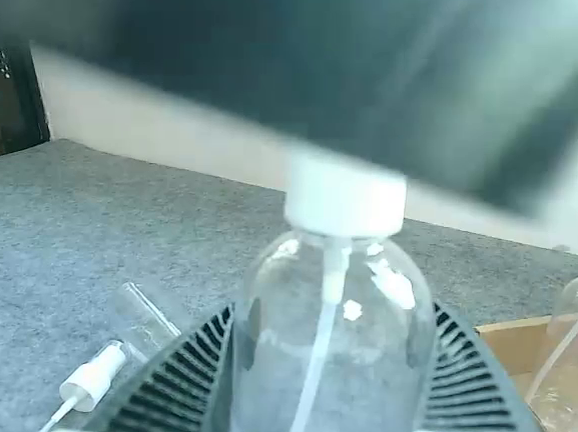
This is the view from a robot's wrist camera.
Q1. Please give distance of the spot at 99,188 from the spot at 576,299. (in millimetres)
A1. 519 millimetres

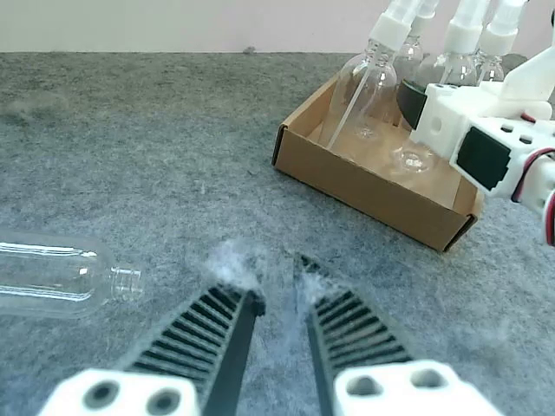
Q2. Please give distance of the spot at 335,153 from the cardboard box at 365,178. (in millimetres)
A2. 28 millimetres

